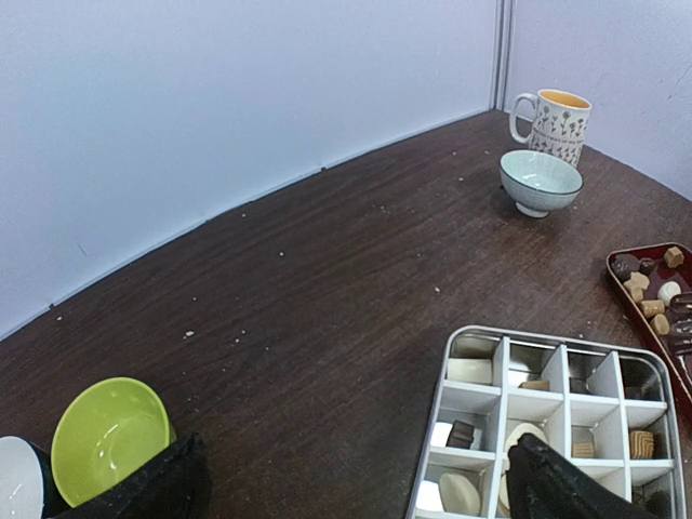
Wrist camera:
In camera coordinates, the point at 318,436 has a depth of 10.1 in.
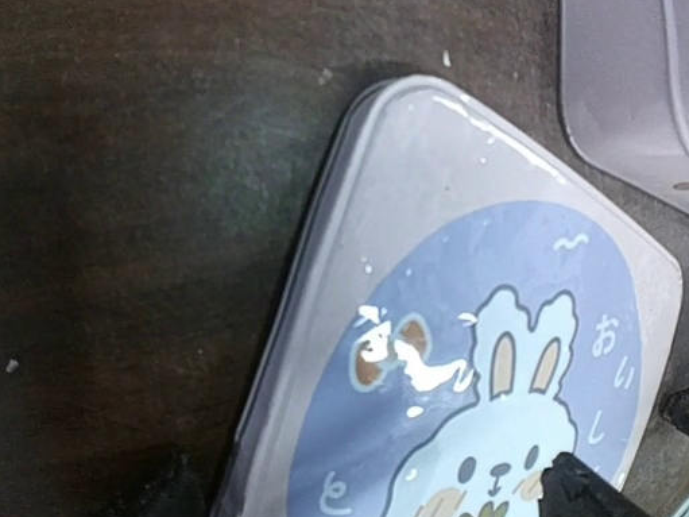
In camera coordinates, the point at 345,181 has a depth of 4.0 in.
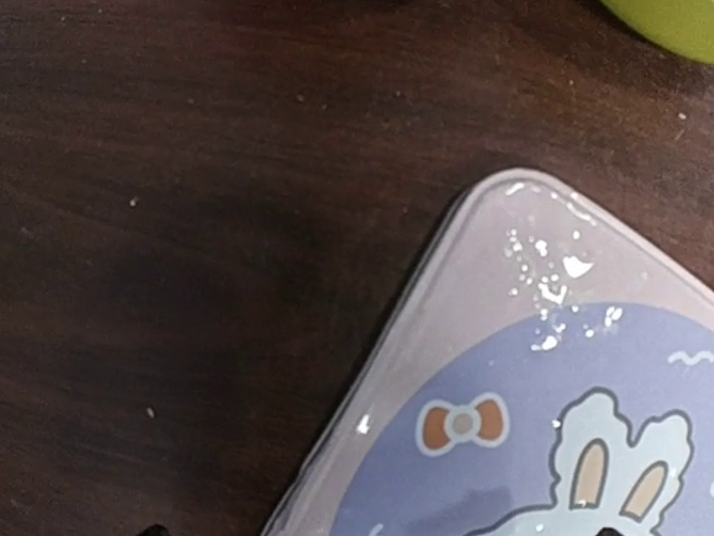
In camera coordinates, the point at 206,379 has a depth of 5.0 in.
